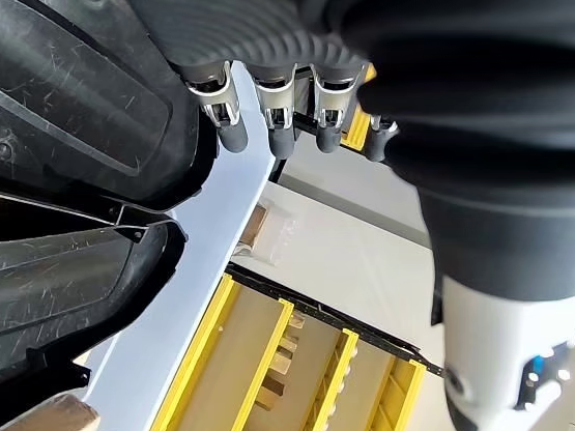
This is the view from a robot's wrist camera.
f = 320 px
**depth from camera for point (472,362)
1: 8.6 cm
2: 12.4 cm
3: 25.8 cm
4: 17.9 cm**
1

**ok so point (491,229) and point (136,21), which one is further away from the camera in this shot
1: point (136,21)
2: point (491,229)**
1

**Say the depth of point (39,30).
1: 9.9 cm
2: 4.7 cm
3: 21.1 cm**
3

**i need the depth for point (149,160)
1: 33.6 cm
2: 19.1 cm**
1

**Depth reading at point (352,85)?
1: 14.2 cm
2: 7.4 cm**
1

